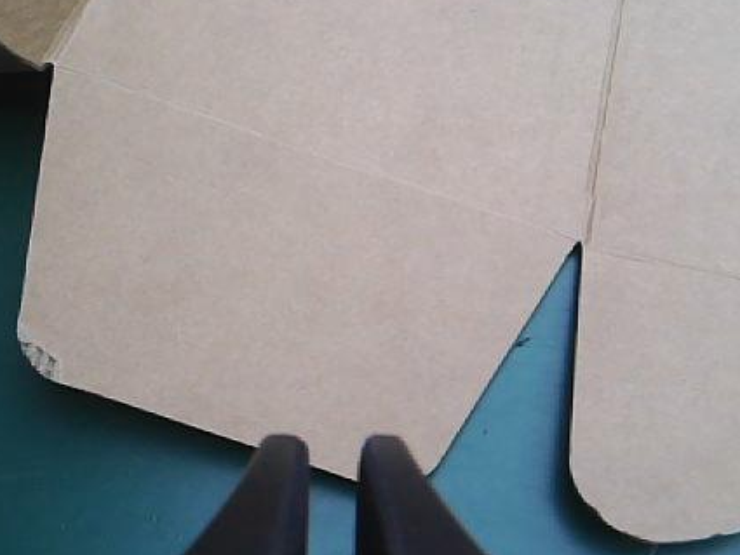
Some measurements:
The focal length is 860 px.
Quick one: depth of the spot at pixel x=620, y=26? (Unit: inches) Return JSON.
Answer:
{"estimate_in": 13.3}
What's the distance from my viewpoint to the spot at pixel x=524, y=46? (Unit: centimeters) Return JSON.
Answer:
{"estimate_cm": 33.1}
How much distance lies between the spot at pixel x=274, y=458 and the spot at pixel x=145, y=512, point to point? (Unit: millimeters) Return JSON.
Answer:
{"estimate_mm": 144}
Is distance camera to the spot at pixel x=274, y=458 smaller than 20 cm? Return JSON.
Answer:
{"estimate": true}
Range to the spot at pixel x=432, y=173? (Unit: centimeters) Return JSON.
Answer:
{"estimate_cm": 29.6}
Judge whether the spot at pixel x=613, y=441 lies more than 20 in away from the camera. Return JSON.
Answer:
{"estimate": false}
